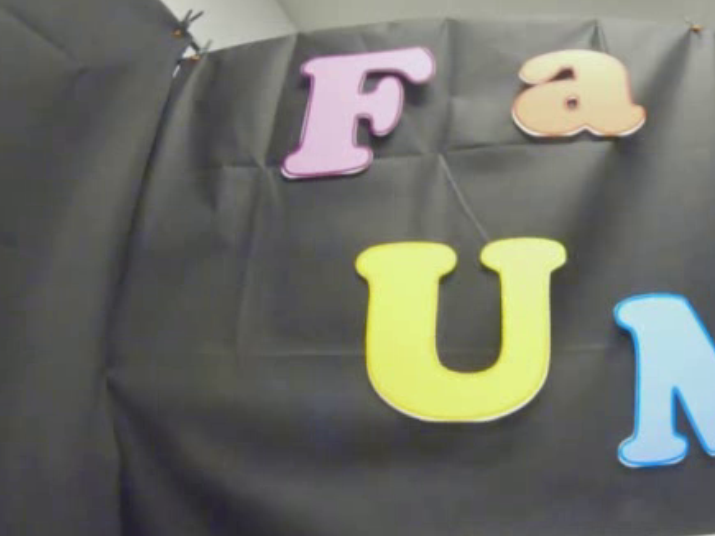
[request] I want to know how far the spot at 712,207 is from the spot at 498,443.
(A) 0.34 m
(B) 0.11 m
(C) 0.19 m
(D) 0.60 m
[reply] (D)
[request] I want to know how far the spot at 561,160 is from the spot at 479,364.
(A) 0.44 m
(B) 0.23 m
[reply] (A)
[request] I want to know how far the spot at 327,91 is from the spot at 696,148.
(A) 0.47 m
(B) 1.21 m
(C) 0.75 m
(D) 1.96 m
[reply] (C)
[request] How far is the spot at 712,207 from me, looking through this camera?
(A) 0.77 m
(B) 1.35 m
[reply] (A)
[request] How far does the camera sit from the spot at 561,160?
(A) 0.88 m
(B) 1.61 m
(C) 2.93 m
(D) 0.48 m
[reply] (A)
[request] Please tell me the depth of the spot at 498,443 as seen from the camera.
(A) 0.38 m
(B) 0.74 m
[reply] (B)
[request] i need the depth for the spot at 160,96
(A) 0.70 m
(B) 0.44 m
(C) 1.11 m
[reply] (C)
